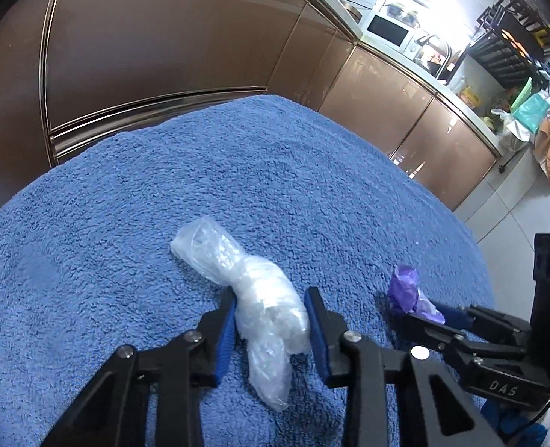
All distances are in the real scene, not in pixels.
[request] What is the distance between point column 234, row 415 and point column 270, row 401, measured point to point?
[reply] Point column 234, row 415 and point column 270, row 401 sit about 19 millimeters from each other.
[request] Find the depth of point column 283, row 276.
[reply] The distance from the camera to point column 283, row 276 is 117 millimeters.
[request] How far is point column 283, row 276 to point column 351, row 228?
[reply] Point column 283, row 276 and point column 351, row 228 are 121 millimeters apart.
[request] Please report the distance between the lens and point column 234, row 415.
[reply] Point column 234, row 415 sits 80 millimeters from the camera.
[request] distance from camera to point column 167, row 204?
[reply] The range from the camera to point column 167, row 204 is 148 millimeters.
